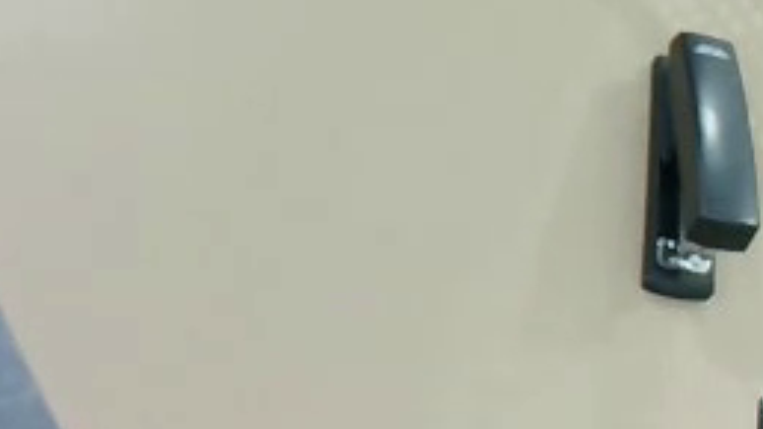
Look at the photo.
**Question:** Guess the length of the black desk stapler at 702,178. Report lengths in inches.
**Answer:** about 4.6 inches

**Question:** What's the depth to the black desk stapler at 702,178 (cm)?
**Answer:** about 42.1 centimetres

